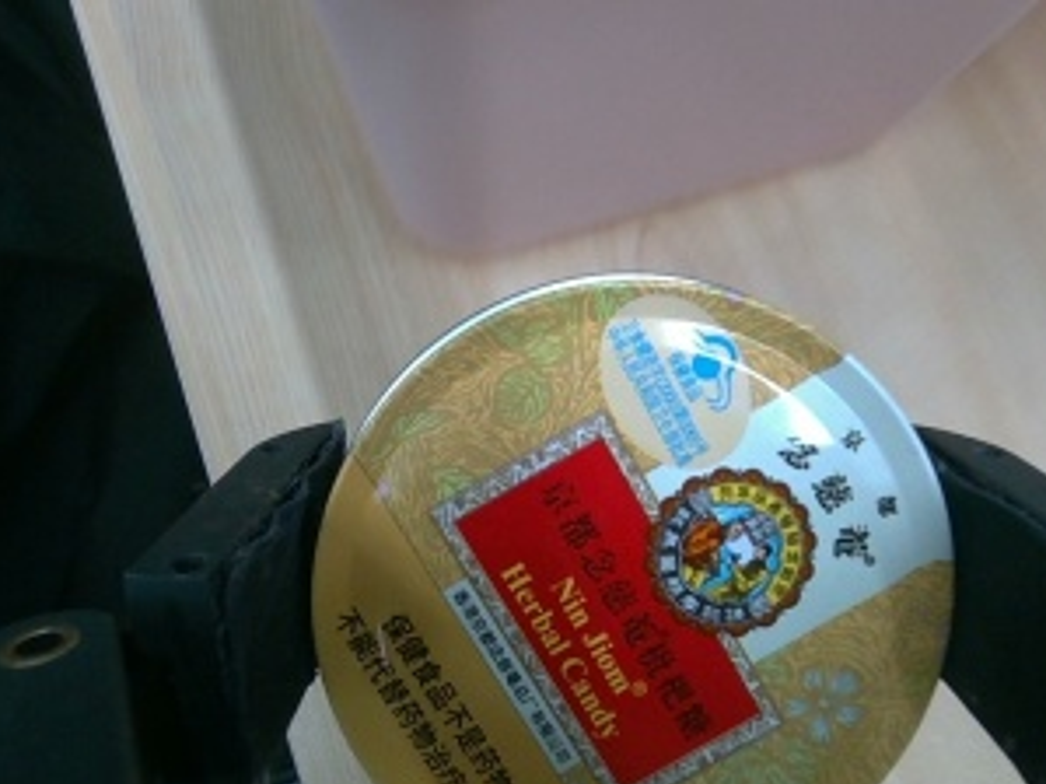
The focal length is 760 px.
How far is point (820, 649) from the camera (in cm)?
7.9
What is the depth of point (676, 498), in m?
0.077
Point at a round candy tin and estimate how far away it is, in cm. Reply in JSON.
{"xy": [638, 579], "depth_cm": 7.8}
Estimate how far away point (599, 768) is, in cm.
7.9
